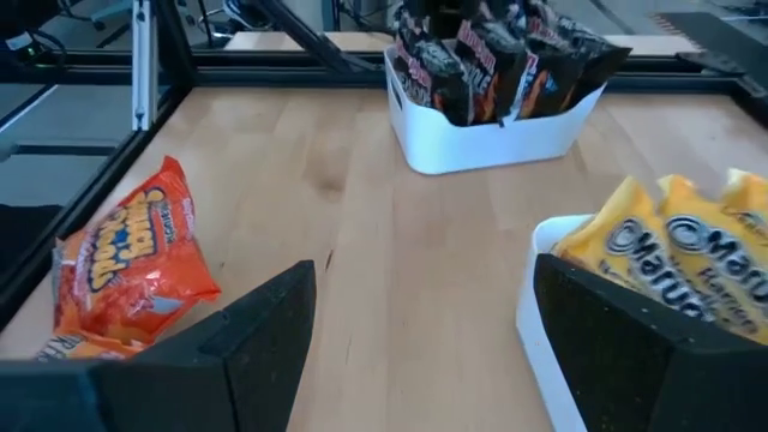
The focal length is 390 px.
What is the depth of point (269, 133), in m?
0.45
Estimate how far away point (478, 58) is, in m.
0.34
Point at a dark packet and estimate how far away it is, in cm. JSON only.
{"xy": [430, 71], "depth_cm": 33.5}
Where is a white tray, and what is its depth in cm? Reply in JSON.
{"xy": [447, 148], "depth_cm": 36.4}
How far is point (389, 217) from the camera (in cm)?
35.5
